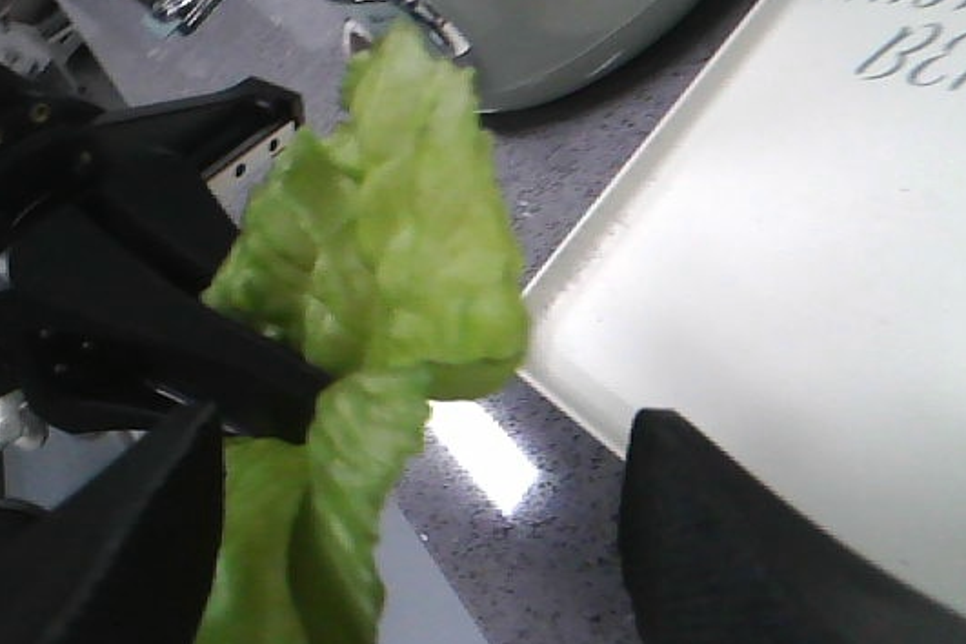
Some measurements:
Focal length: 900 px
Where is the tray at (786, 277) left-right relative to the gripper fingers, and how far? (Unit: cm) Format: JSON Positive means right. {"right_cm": 13.4}
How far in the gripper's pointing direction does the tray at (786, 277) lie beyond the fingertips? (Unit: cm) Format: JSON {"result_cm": 20.3}
